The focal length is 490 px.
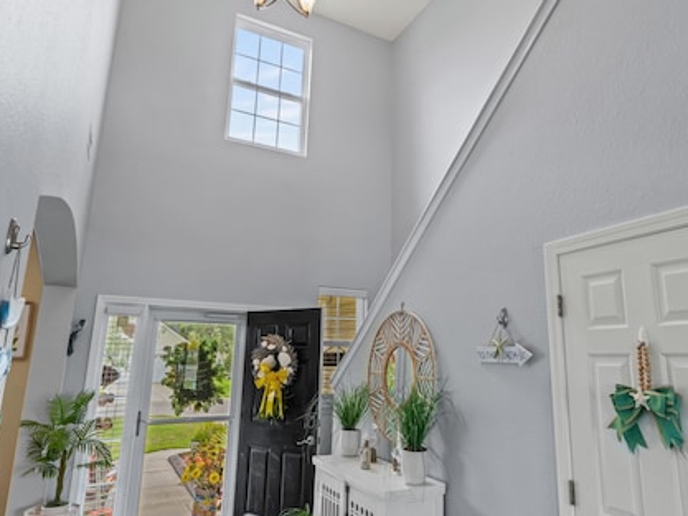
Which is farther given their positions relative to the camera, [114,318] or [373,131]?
[373,131]

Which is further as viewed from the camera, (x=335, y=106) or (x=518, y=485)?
(x=335, y=106)

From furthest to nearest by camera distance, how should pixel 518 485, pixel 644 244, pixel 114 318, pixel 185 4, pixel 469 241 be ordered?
1. pixel 185 4
2. pixel 114 318
3. pixel 469 241
4. pixel 518 485
5. pixel 644 244

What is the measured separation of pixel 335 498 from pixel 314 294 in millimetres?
2832

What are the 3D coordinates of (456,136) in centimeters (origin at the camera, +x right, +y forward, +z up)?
(122, 519, 131)

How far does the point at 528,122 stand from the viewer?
2299 mm

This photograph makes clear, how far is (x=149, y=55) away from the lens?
5.31 m

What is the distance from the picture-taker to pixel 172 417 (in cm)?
491

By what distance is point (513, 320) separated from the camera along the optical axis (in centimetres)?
227

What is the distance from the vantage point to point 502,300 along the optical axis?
235cm

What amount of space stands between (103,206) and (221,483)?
2.89 m

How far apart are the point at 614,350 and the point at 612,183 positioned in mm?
658

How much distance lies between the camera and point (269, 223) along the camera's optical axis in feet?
18.1

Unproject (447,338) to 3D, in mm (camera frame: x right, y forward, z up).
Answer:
(575, 2666, -442)

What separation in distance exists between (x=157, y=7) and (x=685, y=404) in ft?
19.4

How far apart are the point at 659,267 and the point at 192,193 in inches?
177

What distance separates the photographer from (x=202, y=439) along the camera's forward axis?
4999 millimetres

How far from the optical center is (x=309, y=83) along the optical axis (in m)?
6.18

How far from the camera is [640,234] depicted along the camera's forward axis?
68.7 inches

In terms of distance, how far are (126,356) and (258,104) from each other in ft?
10.2

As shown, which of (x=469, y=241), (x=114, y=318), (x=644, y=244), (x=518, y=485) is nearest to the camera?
(x=644, y=244)

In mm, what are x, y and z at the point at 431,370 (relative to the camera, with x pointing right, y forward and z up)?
(497, 2742, -628)

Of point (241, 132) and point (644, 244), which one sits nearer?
point (644, 244)
